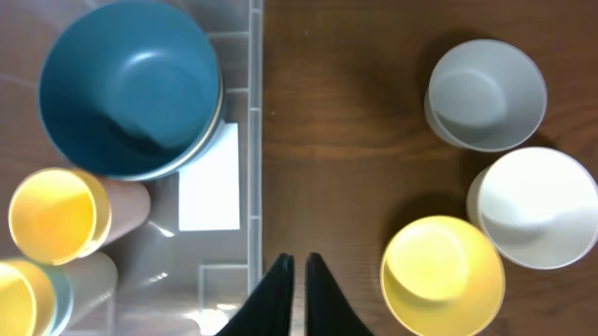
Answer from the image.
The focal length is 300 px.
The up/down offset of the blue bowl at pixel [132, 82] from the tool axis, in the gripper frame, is 17 mm up.
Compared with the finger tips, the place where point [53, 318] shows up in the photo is lower.
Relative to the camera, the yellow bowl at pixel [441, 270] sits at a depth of 336 mm.
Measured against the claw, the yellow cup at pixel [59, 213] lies left.
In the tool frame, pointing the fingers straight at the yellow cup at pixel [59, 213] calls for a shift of 210 mm left and 76 mm down.
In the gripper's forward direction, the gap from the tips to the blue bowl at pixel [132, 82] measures 272 mm.
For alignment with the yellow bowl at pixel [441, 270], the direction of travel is right.
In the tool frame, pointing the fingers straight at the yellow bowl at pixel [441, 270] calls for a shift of 161 mm right and 173 mm down.
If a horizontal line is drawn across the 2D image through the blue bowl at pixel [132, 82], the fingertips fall below it.
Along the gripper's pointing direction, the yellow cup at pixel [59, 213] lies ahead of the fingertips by 151 mm.
